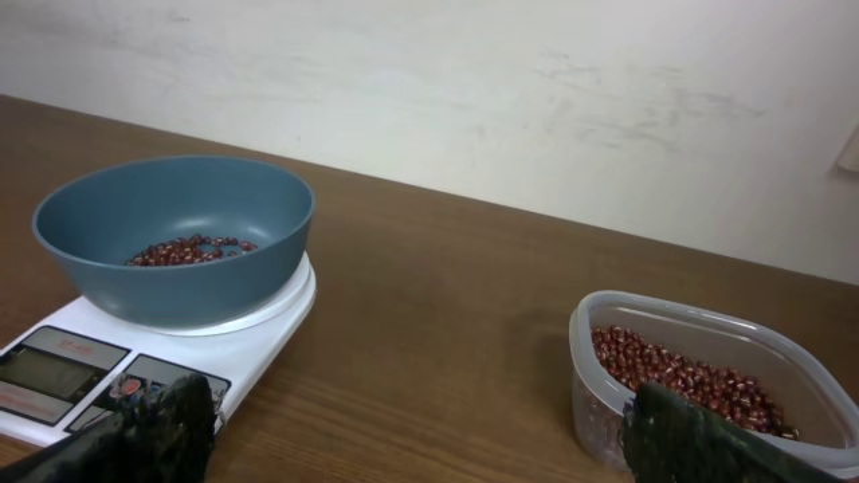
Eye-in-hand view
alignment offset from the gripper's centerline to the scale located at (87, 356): 8.5 inches to the left / 4.3 inches down
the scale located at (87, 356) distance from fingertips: 11.2 inches
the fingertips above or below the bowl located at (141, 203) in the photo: below
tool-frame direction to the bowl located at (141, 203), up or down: down
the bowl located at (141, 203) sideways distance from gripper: 9.0 inches to the left
